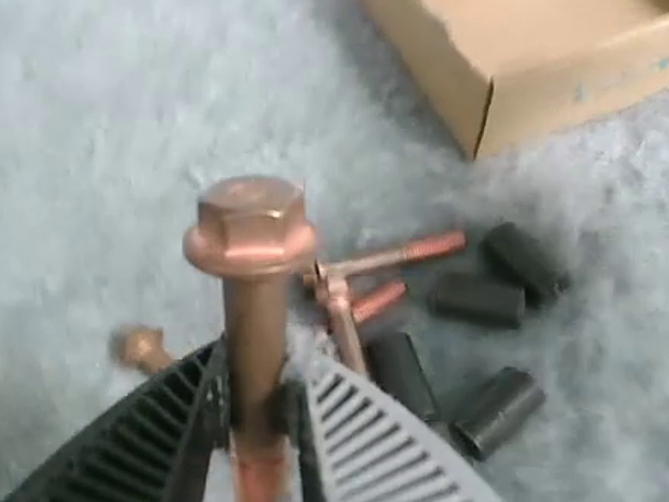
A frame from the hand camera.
[request] I'd like the distance from the camera to pixel (78, 293). [millimeters] Number only.
[reply] 295
[request] Can you estimate how far pixel (568, 21) is from pixel (369, 329)? [millimeters] Number only.
[reply] 212
[request] Guess how far pixel (369, 329) is from the lens. [millimeters] Number only.
[reply] 281
[request] What is the depth value of pixel (463, 431)? [millimeters] Number only.
[reply] 246
[request] How far is pixel (78, 293) away from pixel (100, 108)? [millimeters] Number only.
[reply] 116
[request] Say the depth of pixel (144, 138). [millimeters] Number only.
[reply] 346
[request] What is the distance between the camera and pixel (325, 53)? [millimeters] Number only.
[reply] 375
[request] Guess how far pixel (100, 108) is from the lens. [millimeters] Number only.
[reply] 360
